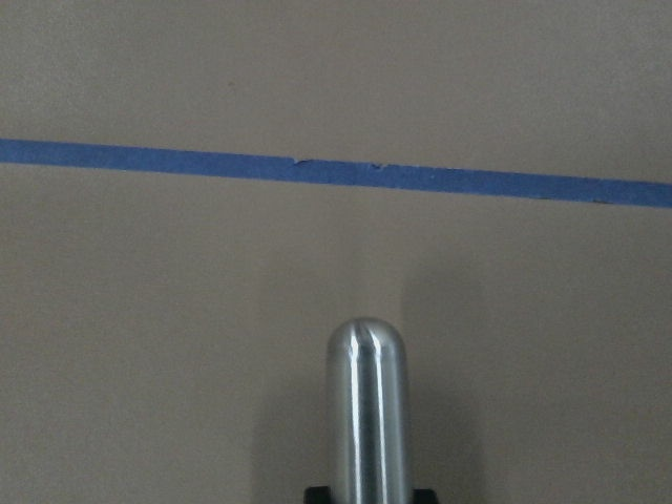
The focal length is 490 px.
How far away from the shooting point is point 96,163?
0.192 metres

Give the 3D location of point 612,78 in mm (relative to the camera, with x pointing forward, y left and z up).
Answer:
(191, -109, 70)

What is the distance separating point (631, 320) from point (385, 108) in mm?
123

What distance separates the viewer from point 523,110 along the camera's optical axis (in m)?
0.191

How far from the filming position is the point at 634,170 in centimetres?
18.8

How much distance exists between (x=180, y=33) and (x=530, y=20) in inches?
5.54

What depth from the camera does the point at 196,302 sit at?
0.611 feet

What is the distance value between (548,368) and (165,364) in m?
0.143

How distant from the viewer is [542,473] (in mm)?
178

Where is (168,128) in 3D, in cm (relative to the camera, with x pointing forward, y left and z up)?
(19.3, 6.6, 5.0)

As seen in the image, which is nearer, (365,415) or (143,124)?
(365,415)

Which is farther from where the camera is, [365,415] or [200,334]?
[200,334]

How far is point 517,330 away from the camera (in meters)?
0.183

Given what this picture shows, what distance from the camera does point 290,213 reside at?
18.9 centimetres

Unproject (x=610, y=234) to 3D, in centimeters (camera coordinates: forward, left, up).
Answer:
(18.6, -10.4, 0.8)

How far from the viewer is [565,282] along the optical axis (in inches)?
7.26

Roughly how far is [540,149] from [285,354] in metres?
0.126

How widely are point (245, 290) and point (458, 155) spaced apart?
97 millimetres

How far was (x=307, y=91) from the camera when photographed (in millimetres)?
193

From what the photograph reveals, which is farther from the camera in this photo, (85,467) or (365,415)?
(85,467)

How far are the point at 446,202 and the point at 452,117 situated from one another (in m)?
0.034
